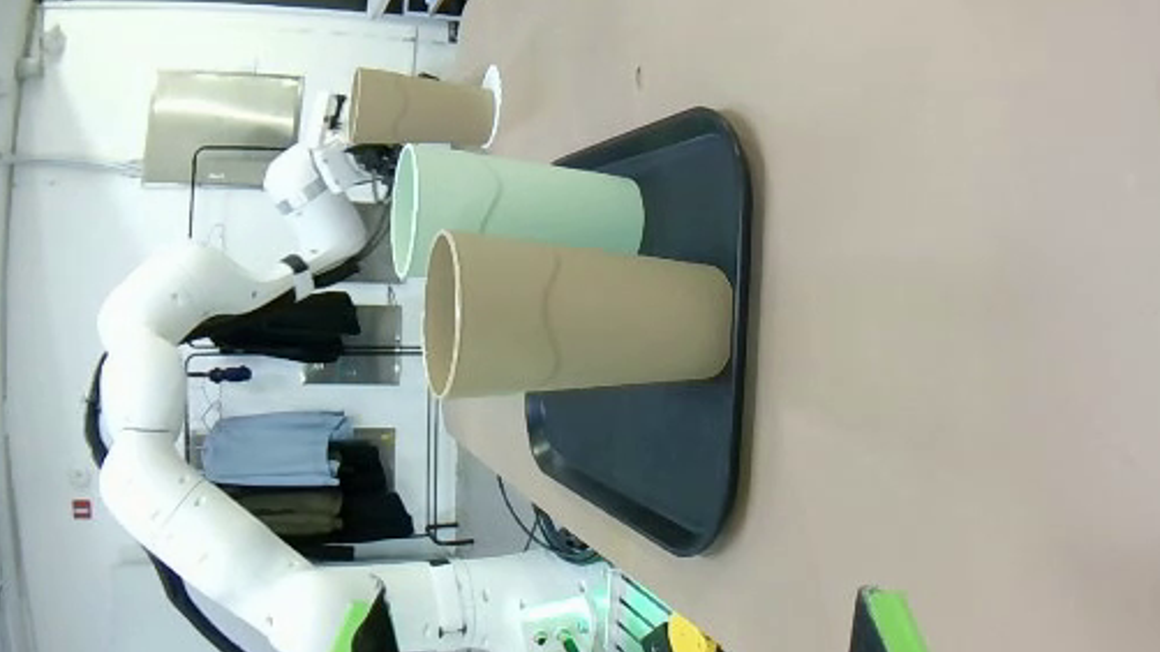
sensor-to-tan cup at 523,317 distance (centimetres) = 39
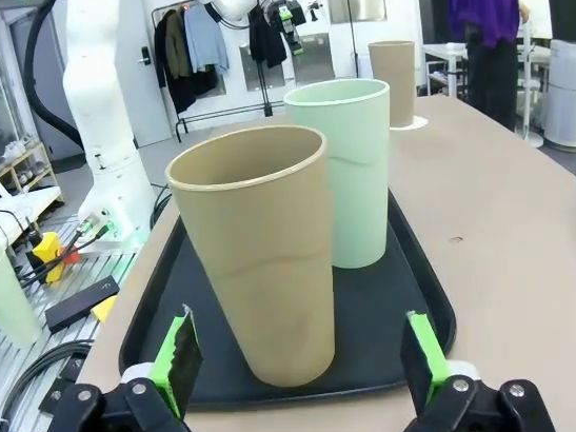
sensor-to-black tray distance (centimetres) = 31
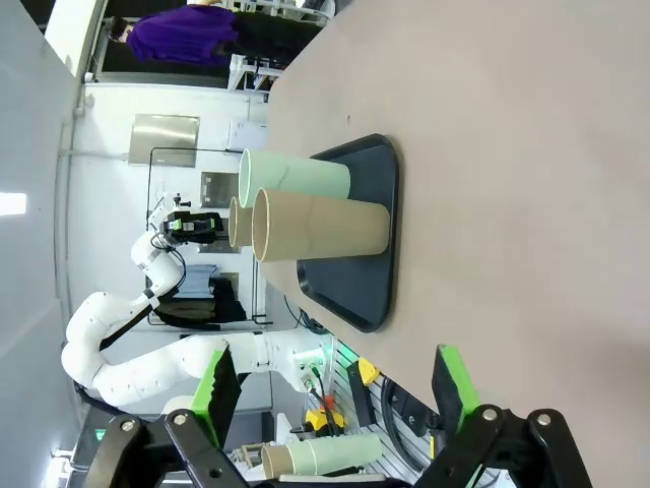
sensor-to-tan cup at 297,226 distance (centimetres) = 39
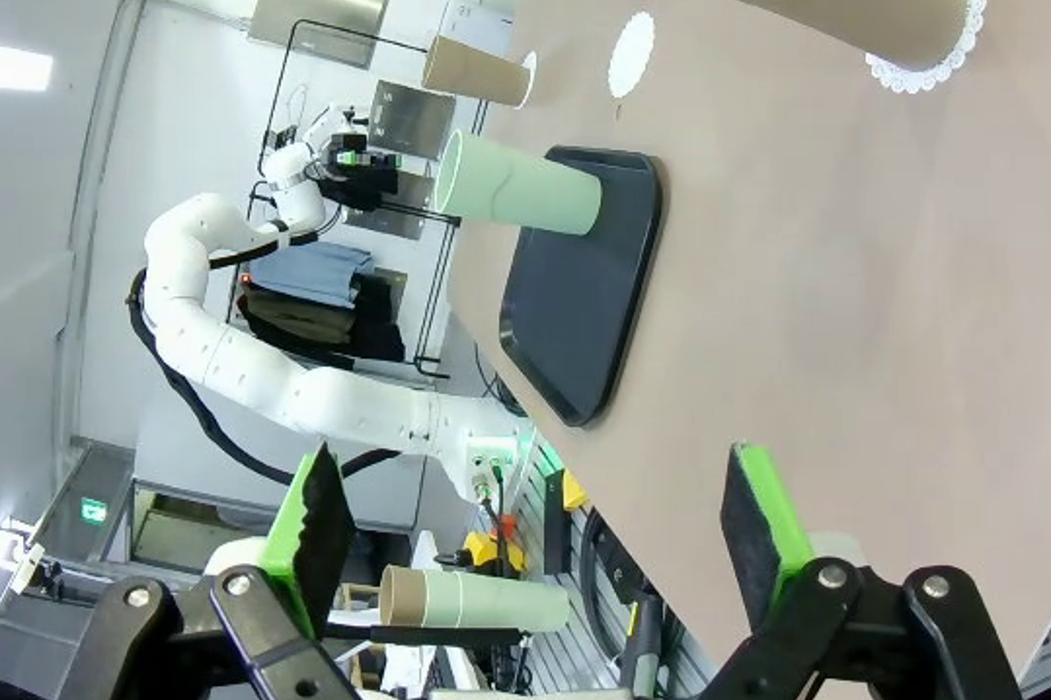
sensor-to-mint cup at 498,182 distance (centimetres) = 67
